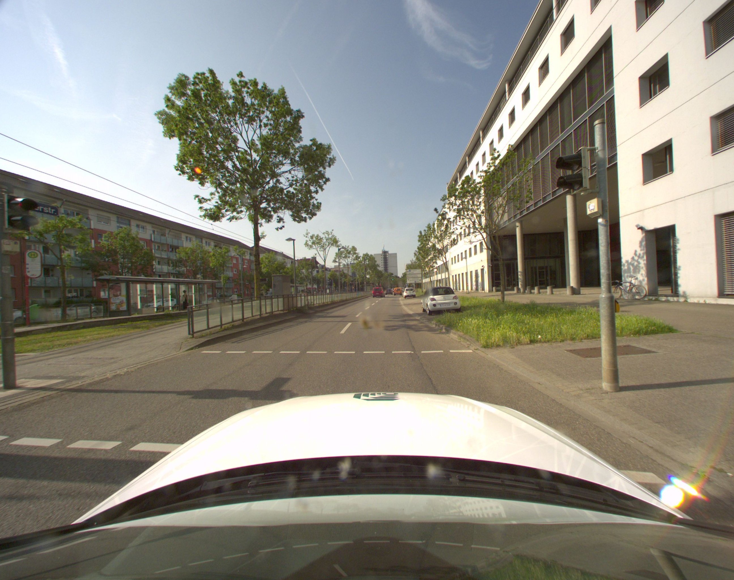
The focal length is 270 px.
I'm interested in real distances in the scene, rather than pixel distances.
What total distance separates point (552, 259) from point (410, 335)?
3516 cm

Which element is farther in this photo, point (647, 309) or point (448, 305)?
point (448, 305)

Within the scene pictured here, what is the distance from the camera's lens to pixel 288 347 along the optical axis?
25.0ft

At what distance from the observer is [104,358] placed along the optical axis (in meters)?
6.70

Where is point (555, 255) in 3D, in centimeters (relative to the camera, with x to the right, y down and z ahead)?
(2275, -410, 3414)

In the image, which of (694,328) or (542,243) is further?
(542,243)

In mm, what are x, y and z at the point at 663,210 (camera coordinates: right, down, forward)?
(12368, -3271, 11661)

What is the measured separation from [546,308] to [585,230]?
1251 inches

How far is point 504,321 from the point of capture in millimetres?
7875

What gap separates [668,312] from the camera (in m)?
8.72

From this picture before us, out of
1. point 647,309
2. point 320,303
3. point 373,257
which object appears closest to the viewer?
point 647,309

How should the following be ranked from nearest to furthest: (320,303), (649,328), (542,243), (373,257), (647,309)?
(649,328) < (647,309) < (320,303) < (542,243) < (373,257)

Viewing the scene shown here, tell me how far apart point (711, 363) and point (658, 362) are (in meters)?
0.57

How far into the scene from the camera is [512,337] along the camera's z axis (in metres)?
6.61

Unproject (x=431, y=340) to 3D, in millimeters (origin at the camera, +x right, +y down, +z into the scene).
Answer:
(1671, 1445, 7769)

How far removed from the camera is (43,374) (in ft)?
18.0

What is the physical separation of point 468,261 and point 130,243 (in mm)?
43029

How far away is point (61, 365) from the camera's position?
20.4 ft

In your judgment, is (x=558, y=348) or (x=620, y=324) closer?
(x=558, y=348)

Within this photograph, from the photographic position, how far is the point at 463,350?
656 centimetres

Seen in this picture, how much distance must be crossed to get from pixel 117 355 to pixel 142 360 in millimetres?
1225

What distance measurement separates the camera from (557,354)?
5.58m

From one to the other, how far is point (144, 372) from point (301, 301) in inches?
501
